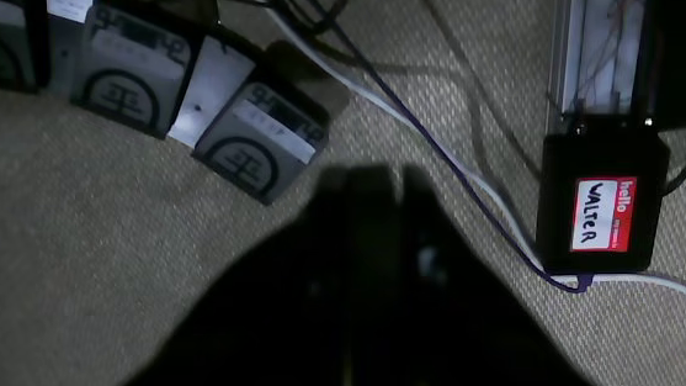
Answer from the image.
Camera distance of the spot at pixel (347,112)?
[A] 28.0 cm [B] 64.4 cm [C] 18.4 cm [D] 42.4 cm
B
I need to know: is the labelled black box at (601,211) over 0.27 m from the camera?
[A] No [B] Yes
B
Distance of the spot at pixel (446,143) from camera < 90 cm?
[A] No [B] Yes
B
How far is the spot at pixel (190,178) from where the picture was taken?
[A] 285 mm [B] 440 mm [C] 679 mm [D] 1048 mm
C
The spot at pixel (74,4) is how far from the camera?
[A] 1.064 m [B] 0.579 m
B
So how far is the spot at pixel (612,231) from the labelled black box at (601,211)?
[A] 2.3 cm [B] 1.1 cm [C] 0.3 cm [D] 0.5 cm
A
